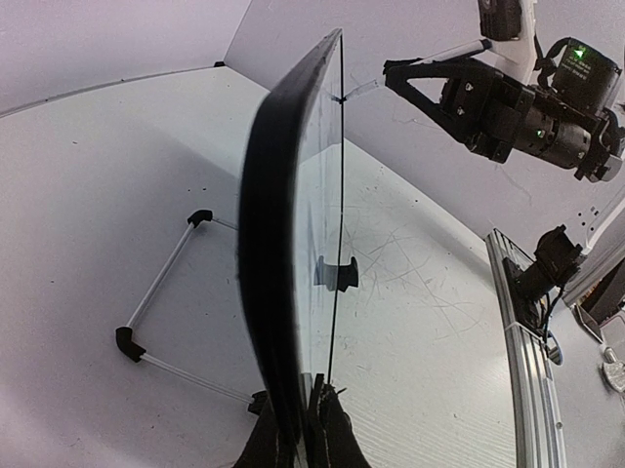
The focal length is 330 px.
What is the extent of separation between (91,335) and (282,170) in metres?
0.215

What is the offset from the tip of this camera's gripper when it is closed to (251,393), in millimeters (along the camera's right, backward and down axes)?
(-38, -119, 65)

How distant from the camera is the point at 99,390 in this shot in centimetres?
16.2

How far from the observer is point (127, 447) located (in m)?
0.146

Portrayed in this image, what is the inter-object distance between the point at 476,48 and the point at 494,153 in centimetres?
8.4

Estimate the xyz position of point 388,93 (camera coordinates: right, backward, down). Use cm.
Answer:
(17.2, -62.8, -27.7)

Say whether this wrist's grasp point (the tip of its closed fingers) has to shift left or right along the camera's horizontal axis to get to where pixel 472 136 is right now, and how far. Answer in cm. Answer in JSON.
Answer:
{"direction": "right", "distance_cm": 13.2}

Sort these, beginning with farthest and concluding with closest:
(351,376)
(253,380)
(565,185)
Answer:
(565,185)
(351,376)
(253,380)

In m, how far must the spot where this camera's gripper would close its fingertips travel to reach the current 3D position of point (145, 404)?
0.139

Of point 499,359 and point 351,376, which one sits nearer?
point 351,376

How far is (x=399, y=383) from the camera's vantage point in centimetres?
28.0

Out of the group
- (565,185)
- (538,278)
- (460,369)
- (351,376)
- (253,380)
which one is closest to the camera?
(253,380)

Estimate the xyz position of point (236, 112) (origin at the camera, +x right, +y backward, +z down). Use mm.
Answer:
(-114, -532, -196)

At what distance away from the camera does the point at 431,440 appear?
0.244 m

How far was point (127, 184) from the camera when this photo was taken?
0.298 meters

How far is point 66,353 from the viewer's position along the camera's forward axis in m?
0.166

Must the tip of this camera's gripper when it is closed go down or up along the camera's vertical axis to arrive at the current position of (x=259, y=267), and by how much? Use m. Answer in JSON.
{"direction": "up", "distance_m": 0.047}

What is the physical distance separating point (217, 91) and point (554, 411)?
762 mm

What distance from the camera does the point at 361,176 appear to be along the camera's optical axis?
0.574m

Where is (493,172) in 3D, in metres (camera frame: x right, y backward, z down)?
(0.401, -0.622, -0.119)

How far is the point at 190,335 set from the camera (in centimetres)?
22.4

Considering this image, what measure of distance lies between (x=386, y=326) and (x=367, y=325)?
0.084 ft

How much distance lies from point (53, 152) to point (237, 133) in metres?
0.272

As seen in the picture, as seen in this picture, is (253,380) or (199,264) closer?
(253,380)

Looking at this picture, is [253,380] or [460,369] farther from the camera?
[460,369]

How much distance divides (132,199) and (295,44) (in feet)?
1.789

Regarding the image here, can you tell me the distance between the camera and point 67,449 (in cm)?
12.5
